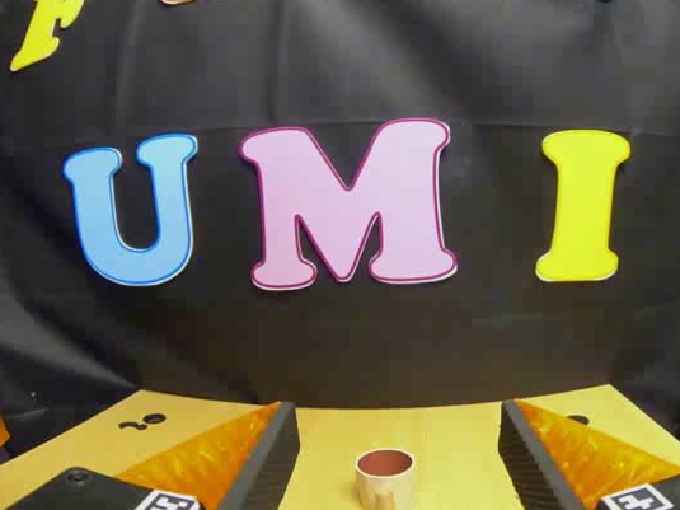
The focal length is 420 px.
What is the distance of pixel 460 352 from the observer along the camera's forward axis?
0.626 meters

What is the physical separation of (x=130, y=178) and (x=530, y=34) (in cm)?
69.2

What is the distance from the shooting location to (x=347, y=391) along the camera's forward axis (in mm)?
669

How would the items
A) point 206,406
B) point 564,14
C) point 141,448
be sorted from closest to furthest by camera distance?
point 564,14
point 141,448
point 206,406

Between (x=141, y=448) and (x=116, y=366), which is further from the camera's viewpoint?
(x=116, y=366)

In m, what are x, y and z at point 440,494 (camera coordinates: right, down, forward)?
(0.100, 0.307, 0.374)

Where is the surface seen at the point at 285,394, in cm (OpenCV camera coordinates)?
(-10.3, 28.5, 69.1)

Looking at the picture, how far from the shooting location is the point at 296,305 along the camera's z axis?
0.641 meters

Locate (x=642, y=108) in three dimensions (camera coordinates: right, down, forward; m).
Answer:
(0.484, -0.265, 0.484)

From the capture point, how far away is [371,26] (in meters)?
0.498

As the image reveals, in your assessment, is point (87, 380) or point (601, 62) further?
point (87, 380)

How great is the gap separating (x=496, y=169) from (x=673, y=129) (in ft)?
1.146

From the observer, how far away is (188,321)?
26.66 inches

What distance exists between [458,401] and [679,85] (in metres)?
0.747

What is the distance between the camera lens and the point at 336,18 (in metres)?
0.498

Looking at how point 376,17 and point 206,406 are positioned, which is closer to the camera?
point 376,17

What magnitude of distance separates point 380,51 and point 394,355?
53.1 centimetres

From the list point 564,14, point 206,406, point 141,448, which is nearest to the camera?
point 564,14

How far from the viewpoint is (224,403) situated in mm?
689

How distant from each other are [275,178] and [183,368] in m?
0.441

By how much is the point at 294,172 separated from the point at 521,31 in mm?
420

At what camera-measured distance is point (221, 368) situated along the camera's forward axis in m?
0.698

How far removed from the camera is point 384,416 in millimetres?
563
